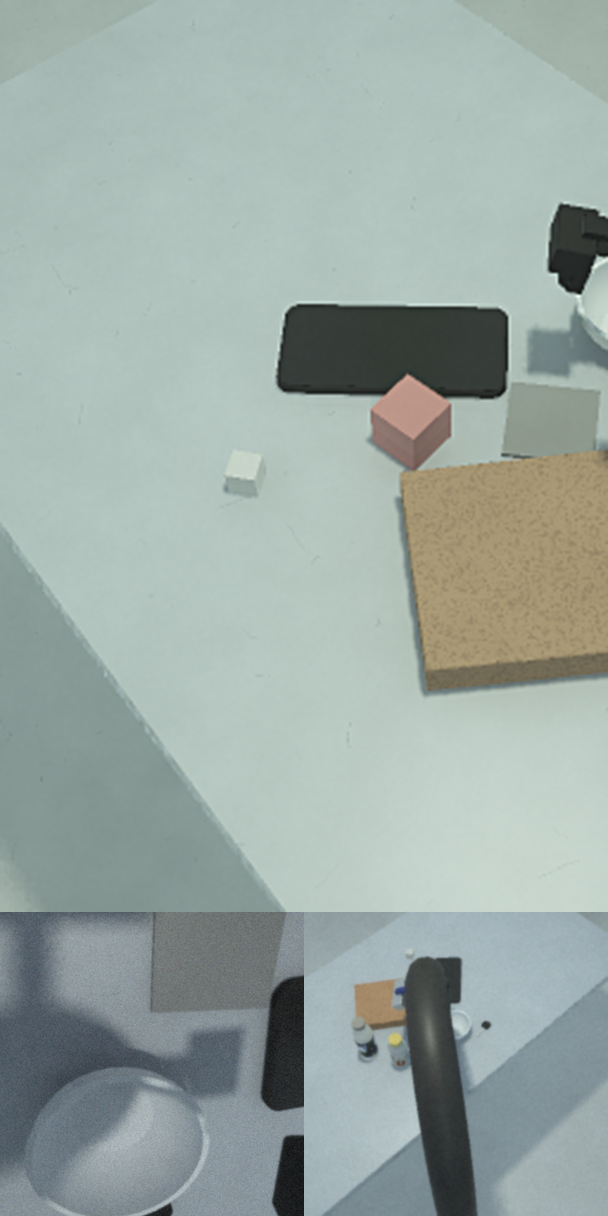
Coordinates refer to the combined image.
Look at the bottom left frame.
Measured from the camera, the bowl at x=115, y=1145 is 0.186 m away.
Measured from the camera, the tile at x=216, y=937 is 0.149 m away.
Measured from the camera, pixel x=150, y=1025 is 0.164 m away.
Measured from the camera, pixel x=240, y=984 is 0.161 m away.
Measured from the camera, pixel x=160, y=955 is 0.147 m away.
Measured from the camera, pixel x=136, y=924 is 0.142 m away.
